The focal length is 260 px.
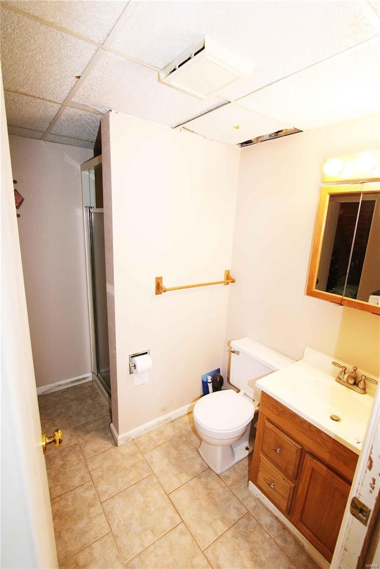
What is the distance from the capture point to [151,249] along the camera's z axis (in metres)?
1.87

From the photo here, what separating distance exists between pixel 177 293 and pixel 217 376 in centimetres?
96

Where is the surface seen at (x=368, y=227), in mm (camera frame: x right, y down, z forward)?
(971, -312, 1388)

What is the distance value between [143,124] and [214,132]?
0.49 meters

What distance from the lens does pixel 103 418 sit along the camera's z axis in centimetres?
233

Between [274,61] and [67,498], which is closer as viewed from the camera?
[274,61]

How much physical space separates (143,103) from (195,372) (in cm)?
211

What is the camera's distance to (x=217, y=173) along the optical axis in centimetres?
207

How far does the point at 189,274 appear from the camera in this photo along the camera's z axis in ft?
6.97

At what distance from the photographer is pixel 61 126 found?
1.80 meters

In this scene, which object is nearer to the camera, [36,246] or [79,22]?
[79,22]

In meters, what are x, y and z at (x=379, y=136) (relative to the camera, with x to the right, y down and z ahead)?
(1.01, -0.79, 1.36)

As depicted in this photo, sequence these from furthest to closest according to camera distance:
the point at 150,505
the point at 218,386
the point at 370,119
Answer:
the point at 218,386 > the point at 150,505 > the point at 370,119

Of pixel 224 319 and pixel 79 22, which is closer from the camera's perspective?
pixel 79 22

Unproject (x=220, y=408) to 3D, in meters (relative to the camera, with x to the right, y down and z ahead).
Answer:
(0.22, 0.91, 1.87)

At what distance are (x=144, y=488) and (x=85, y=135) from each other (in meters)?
2.62

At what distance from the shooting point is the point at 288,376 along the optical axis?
1626 mm

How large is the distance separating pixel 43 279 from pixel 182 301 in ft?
4.47

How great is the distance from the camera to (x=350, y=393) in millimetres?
1480

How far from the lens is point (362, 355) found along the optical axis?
152 cm

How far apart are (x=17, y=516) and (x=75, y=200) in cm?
242

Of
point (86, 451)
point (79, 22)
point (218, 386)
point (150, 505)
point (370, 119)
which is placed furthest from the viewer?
point (218, 386)

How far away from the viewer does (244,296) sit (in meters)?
2.26
